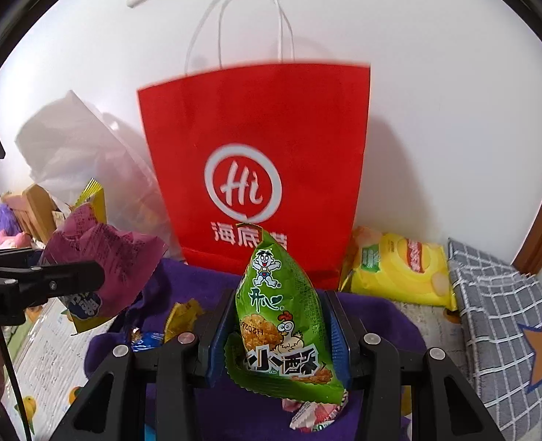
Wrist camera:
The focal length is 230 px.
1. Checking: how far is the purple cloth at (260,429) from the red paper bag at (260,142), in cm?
Straight line: 26.7 cm.
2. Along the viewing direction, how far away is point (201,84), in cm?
The depth is 16.7 cm.
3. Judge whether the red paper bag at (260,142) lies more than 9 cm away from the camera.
Yep.
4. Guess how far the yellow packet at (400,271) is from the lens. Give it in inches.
Maybe 10.1 in.
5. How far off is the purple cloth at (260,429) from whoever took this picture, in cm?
Its depth is about 14.6 cm.
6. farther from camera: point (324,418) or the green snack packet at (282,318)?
The farther one is point (324,418).
